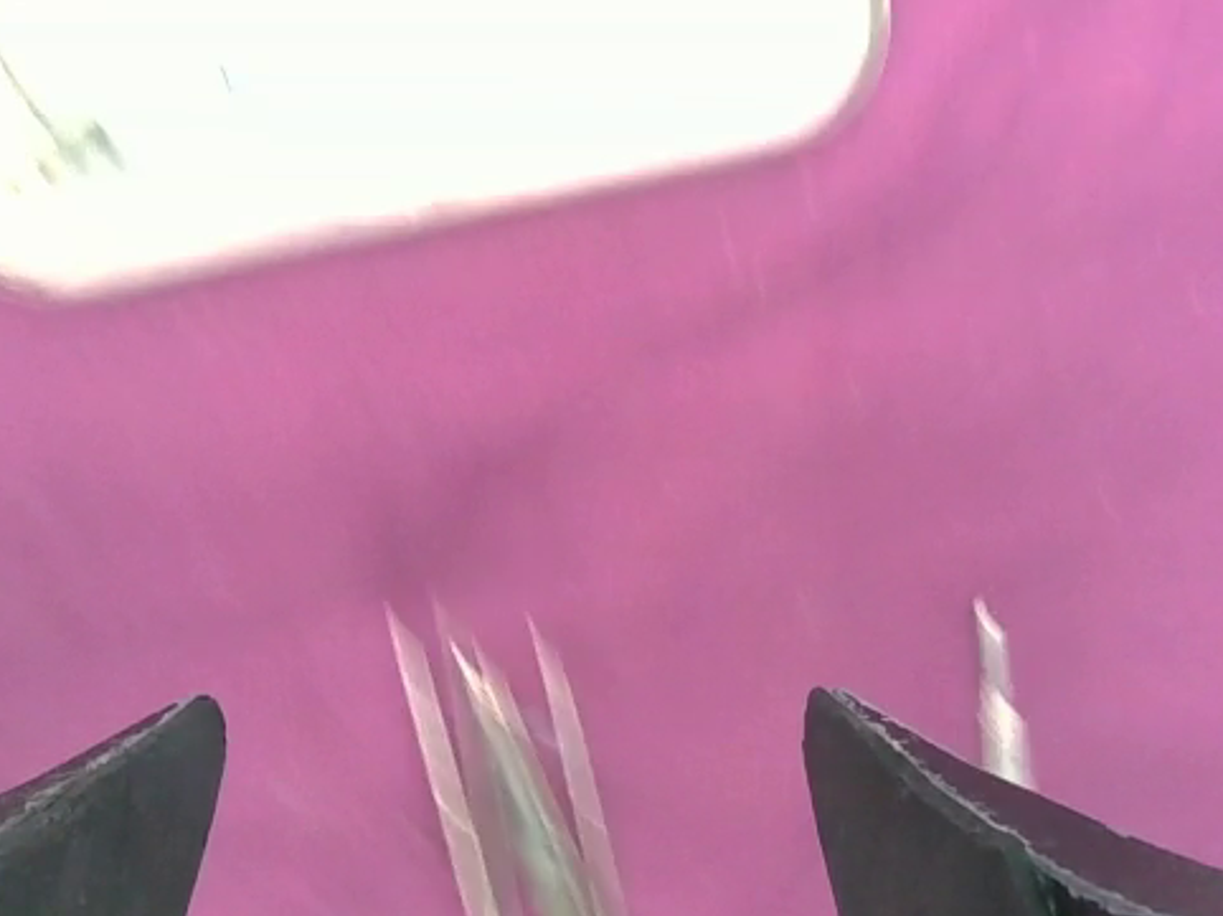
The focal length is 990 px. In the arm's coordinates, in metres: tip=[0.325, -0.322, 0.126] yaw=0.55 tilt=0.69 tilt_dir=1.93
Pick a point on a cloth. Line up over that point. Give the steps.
Cloth: pixel (1013, 343)
Going straight down, the gripper lands at: (468, 570)
Offset right in the image ≈ 0.151 m
Offset up in the image ≈ 0.060 m
Image right, in the arm's axes = (cos(yaw), sin(yaw)) = (cos(0.55), sin(0.55)) = (0.853, 0.523)
Image up, in the arm's axes = (-sin(yaw), cos(yaw)) = (-0.523, 0.853)
Move = offset right · image right + offset up · image up = 0.151 · (0.853, 0.523) + 0.060 · (-0.523, 0.853) = (0.097, 0.130) m
New position = tip + move = (0.325, -0.322) + (0.097, 0.130) = (0.422, -0.192) m
Length of the move = √(0.097² + 0.130²) = 0.162 m
Lined up to begin with (within 0.02 m)? 0.162 ≥ 0.02, so no
